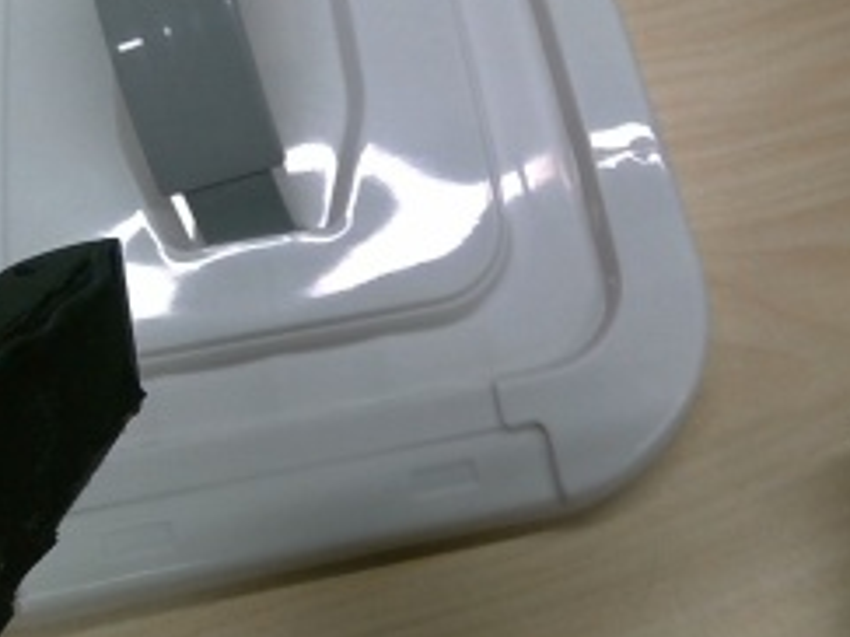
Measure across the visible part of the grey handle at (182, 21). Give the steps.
Physical size ≈ 2.3 cm
Edge pixels: (107, 39), (236, 10)
Size in the image = √((236 - 107)² + (39 - 10)²) = 132 px
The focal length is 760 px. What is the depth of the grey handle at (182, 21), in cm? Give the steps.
Distance = focal length × physical size / size in the image = 760 × 2.3 / 132 = 13.2 cm
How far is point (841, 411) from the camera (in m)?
0.149
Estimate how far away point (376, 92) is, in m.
0.170
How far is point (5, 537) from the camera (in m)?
0.066
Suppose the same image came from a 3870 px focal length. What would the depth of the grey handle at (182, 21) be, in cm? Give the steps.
Distance = focal length × physical size / size in the image = 3870 × 2.3 / 132 = 67.4 cm
